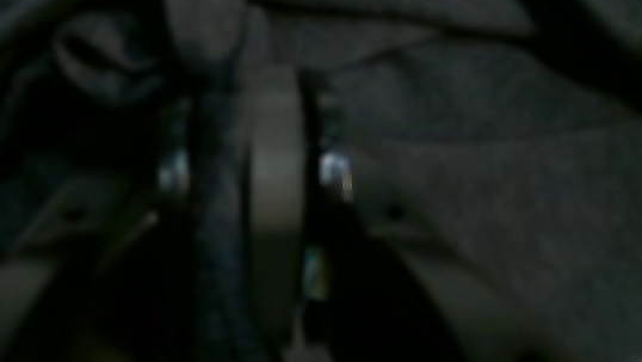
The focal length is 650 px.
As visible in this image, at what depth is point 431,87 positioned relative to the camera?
17.6 cm

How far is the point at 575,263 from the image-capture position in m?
0.18

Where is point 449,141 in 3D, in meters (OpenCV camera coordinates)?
(0.033, -0.011, 0.177)

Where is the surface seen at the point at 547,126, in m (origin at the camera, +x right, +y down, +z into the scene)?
(0.060, -0.015, 0.185)

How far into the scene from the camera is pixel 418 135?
0.17 meters

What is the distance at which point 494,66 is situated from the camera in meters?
0.18

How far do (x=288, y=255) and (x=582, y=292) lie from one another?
0.12m

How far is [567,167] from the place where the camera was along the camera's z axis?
0.19 metres

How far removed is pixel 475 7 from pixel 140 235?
0.401 ft

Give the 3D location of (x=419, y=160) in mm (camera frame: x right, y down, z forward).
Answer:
(25, -6, 174)

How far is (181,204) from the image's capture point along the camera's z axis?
0.09m

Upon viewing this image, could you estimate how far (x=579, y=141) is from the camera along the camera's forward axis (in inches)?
7.38

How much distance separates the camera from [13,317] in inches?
2.61

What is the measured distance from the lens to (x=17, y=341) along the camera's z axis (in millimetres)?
64
